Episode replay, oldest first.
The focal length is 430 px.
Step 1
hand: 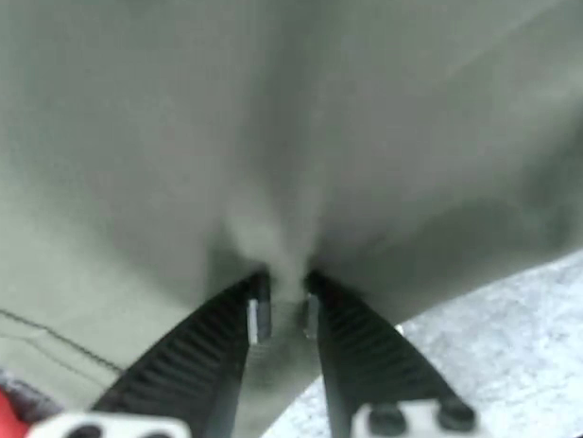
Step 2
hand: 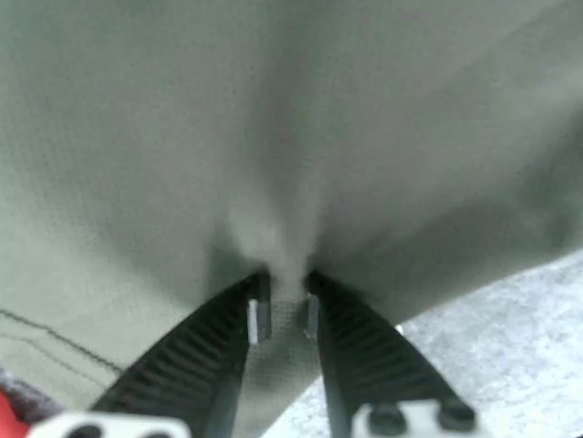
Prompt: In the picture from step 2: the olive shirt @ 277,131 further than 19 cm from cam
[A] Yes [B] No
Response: [B] No

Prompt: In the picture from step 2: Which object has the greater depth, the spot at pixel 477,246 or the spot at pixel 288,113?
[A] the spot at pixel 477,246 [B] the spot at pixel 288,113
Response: [A] the spot at pixel 477,246

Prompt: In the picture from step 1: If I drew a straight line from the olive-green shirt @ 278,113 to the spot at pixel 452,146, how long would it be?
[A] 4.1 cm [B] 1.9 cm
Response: [A] 4.1 cm

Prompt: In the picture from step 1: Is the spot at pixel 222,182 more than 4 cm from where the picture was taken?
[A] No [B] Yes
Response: [B] Yes

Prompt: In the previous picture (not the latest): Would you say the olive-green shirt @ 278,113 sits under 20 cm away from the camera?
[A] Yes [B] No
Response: [A] Yes

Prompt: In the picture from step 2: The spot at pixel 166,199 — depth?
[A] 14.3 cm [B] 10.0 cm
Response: [B] 10.0 cm

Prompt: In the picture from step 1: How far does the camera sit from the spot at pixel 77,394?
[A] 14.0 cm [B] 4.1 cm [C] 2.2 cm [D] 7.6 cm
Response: [A] 14.0 cm

